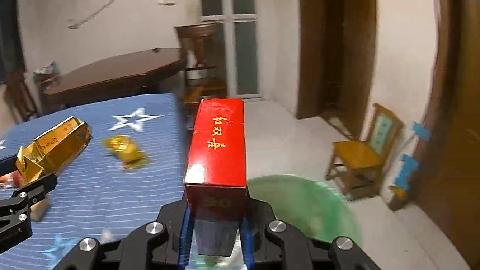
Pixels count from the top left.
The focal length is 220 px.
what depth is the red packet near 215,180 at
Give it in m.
0.081
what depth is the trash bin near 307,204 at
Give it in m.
0.353
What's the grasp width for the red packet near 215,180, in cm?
2.3
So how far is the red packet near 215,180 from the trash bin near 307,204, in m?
0.333
